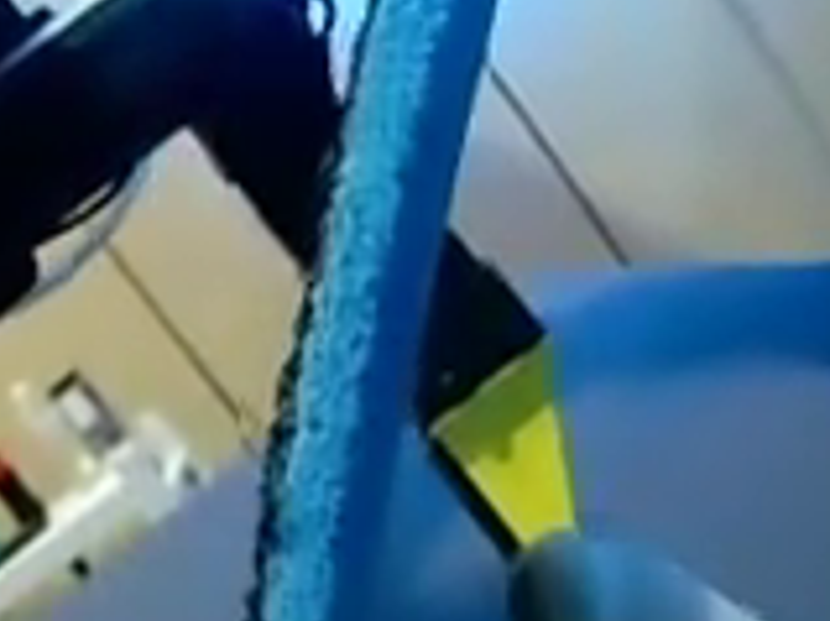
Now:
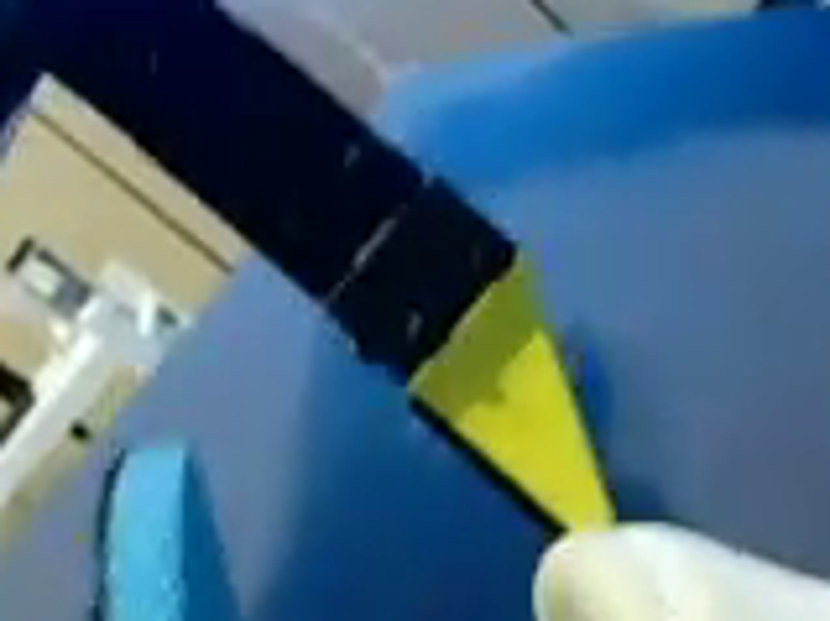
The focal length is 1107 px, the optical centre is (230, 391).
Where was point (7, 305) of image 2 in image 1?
[41, 428]
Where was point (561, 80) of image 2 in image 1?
[619, 293]
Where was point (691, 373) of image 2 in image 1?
[693, 561]
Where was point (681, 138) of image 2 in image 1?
[723, 360]
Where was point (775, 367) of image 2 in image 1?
[772, 562]
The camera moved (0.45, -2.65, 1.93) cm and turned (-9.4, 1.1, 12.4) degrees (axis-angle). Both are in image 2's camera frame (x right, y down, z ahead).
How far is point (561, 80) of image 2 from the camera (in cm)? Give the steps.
In image 1: (619, 293)
Lens distortion: too large to triangulate
Estimated depth ~ 58.8 cm
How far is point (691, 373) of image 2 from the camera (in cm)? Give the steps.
In image 1: (693, 561)
Lens distortion: too large to triangulate
Estimated depth ~ 31.3 cm
